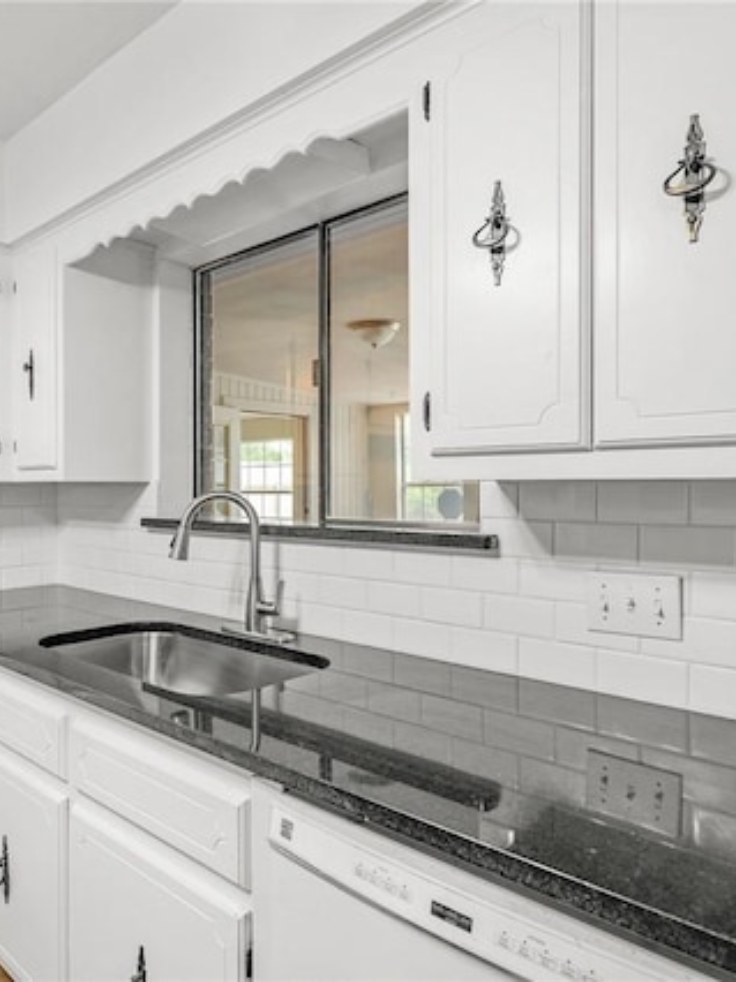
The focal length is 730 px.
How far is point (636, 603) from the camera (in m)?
1.343
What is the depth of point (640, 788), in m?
0.971
